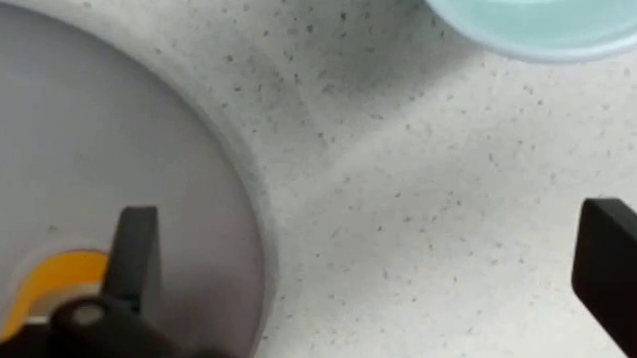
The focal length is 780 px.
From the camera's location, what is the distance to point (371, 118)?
13.08 inches

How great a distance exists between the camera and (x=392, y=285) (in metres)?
0.37

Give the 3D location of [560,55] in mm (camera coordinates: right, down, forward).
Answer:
(60, -31, 204)

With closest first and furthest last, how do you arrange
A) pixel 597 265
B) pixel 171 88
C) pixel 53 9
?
1. pixel 597 265
2. pixel 53 9
3. pixel 171 88

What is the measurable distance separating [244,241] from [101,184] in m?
0.07

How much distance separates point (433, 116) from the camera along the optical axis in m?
0.34

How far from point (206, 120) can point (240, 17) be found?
43 mm

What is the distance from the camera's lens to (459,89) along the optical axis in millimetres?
332

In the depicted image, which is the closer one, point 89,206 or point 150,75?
point 150,75

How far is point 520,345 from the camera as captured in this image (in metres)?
0.40

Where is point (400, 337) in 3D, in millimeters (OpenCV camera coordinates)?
(39, 77, 389)

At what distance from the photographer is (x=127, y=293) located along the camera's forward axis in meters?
0.12

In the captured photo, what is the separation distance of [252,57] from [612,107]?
15.4 cm

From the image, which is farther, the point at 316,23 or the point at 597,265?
the point at 316,23

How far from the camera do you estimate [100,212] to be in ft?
1.08

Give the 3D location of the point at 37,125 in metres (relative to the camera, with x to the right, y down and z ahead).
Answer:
(-0.115, -0.022, 0.308)

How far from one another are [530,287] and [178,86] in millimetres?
196

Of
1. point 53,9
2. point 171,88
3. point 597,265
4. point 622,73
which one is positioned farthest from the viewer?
point 622,73

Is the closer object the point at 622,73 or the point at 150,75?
the point at 150,75

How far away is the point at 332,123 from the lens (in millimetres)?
331

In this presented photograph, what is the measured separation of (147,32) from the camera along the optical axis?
30.2 cm

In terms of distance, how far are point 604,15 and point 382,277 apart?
182 millimetres

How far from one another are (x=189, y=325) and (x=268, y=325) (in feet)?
0.13
